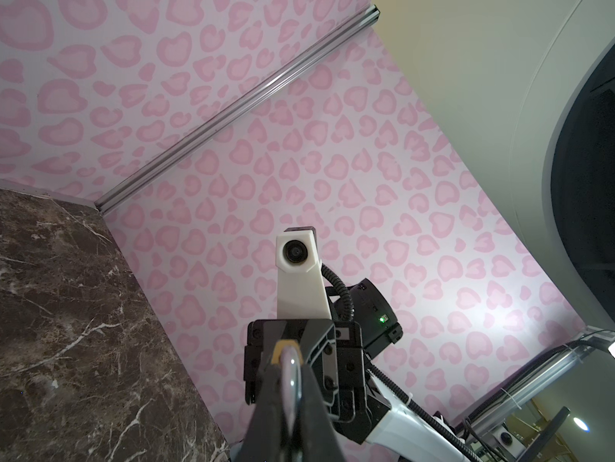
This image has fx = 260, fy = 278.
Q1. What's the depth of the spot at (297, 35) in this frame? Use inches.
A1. About 26.8 inches.

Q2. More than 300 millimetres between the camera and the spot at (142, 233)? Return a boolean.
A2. True

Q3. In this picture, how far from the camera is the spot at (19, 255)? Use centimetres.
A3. About 38.9 centimetres.

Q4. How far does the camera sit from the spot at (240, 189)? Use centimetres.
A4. About 74.8 centimetres.

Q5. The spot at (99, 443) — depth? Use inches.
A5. About 13.9 inches.

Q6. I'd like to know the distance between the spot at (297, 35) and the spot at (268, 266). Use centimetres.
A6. About 58.7 centimetres.

